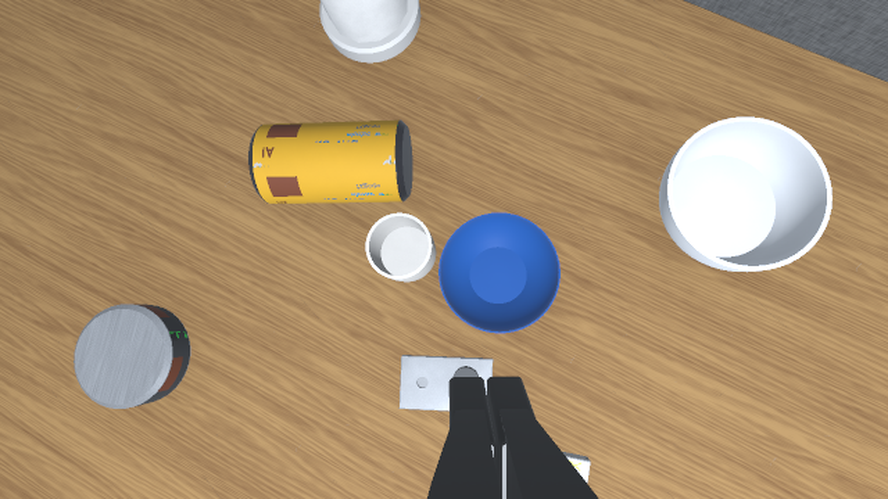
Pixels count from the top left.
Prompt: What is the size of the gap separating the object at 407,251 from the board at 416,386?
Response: about 6.1 centimetres

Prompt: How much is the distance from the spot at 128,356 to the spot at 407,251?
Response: about 24.2 centimetres

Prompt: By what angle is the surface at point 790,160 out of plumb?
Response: about 10 deg

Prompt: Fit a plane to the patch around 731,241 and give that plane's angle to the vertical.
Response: about 90 deg

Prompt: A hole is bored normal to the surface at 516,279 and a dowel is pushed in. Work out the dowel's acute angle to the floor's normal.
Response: about 0 deg

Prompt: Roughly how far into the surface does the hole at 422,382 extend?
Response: about 0.5 centimetres

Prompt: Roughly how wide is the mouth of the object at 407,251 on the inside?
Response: about 4.7 centimetres

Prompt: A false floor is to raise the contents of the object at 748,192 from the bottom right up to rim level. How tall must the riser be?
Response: about 4.6 centimetres

